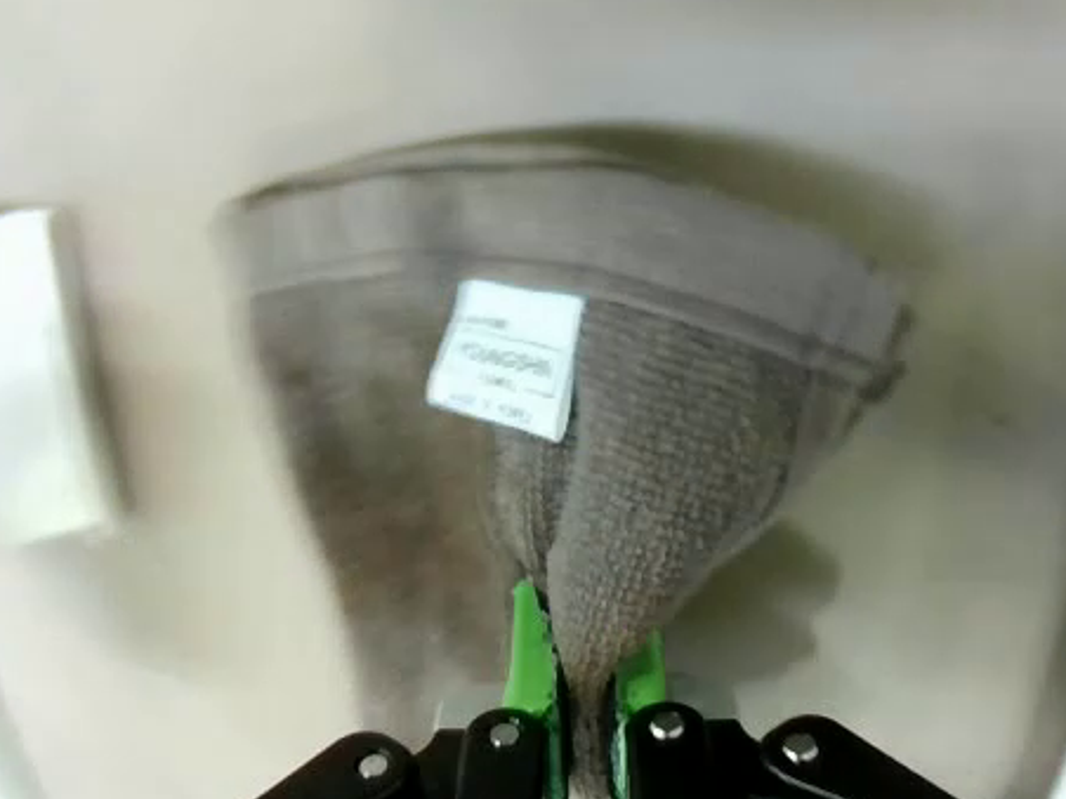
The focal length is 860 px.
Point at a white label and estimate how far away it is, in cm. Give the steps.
Position in the image: (512, 361)
Edges: (492, 422), (532, 291)
Size in pixels = √((532 - 492)² + (422 - 291)²) = 137 px
Physical size ≈ 2.2 cm
Depth = focal length · physical size / size in pixels = 860 · 2.2 / 137 = 13.8 cm
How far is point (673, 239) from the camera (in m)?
0.126
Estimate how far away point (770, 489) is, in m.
0.127
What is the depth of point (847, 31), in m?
0.147
